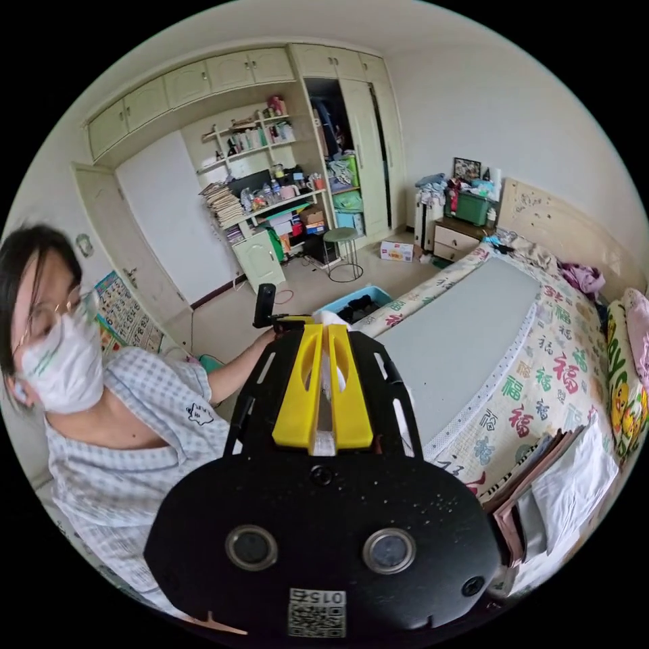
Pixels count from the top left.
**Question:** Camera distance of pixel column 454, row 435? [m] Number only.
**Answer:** 0.50

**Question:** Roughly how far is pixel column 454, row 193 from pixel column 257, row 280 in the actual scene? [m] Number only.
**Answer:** 2.45

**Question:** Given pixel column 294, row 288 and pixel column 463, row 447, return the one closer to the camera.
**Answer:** pixel column 463, row 447

